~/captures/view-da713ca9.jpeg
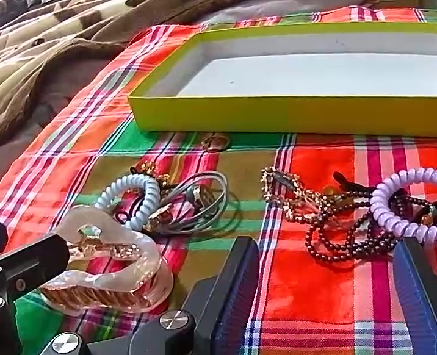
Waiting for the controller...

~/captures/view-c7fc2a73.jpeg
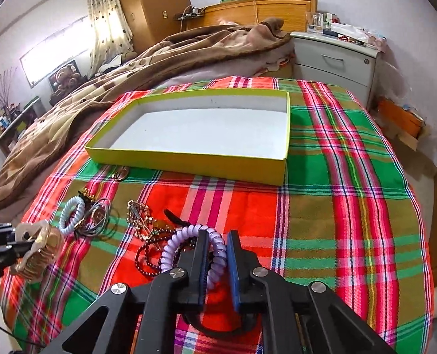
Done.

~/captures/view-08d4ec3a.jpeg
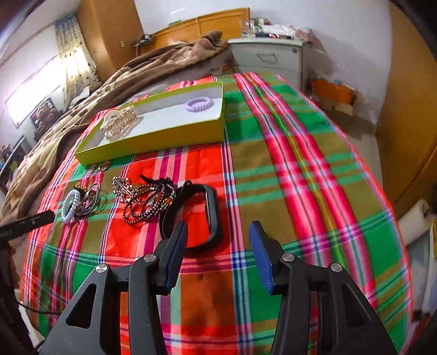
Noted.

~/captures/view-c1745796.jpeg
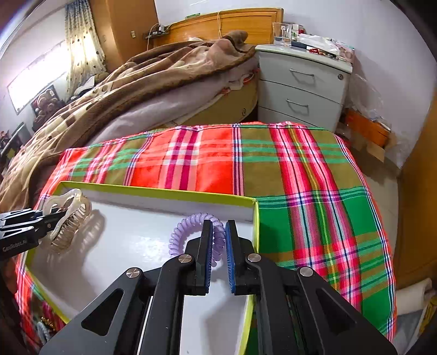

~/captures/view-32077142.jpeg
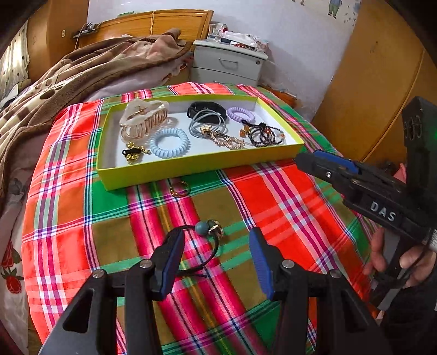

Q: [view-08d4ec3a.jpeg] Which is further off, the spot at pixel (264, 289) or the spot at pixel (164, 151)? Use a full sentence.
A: Comparing the spot at pixel (264, 289) with the spot at pixel (164, 151), the object at greater depth is the spot at pixel (164, 151).
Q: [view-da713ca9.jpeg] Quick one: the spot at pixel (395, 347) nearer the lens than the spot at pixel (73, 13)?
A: yes
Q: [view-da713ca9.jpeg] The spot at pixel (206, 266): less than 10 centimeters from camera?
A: no
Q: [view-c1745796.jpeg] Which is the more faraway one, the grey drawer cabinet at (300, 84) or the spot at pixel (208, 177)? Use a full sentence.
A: Out of the grey drawer cabinet at (300, 84) and the spot at pixel (208, 177), the one further from the camera is the grey drawer cabinet at (300, 84).
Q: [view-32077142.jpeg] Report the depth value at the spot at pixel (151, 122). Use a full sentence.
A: In camera coordinates, the spot at pixel (151, 122) has a depth of 20.8 centimeters.
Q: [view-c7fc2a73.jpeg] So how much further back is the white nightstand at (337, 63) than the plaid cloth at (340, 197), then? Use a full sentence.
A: Measured from the camera, the white nightstand at (337, 63) sits behind the plaid cloth at (340, 197) by 42.6 centimeters.
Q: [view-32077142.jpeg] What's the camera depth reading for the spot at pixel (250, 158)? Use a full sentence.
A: From the look of it, the spot at pixel (250, 158) is 20.8 centimeters from the camera.
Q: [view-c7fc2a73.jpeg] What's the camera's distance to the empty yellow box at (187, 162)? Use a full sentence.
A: Seen from the camera, the empty yellow box at (187, 162) lies at a depth of 18.8 centimeters.
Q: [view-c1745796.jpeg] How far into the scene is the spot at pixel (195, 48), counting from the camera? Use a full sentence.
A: The distance from the camera to the spot at pixel (195, 48) is 72.7 centimeters.
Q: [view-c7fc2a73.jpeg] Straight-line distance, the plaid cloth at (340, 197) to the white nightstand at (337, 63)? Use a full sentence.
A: A straight line from the plaid cloth at (340, 197) to the white nightstand at (337, 63) would be 77.1 centimeters long.
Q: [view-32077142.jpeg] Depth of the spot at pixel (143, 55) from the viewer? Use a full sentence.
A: The spot at pixel (143, 55) appears at a camera distance of 66.0 centimeters.
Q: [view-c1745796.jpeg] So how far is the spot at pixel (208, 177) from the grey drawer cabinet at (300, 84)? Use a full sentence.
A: From the spot at pixel (208, 177) to the grey drawer cabinet at (300, 84) it is 62.8 centimeters.
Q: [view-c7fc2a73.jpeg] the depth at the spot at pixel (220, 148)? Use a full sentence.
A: The distance from the camera to the spot at pixel (220, 148) is 22.0 centimeters.
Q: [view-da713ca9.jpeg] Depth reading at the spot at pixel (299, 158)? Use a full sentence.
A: The distance from the camera to the spot at pixel (299, 158) is 24.6 centimeters.
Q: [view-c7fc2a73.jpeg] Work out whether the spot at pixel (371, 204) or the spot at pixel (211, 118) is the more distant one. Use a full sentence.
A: In terms of distance to the camera, between the spot at pixel (371, 204) and the spot at pixel (211, 118) the larger belongs to the spot at pixel (211, 118).
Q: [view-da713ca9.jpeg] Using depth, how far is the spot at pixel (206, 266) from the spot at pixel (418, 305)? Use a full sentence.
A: A straight line from the spot at pixel (206, 266) to the spot at pixel (418, 305) would be 13.7 centimeters long.
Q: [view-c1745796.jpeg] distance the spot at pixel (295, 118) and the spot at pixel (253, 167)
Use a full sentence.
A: A string stretched from the spot at pixel (295, 118) to the spot at pixel (253, 167) would measure 62.7 centimeters.
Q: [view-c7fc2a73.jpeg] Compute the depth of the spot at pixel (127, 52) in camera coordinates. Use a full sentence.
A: The spot at pixel (127, 52) lies at roughly 189.6 centimeters from the camera.
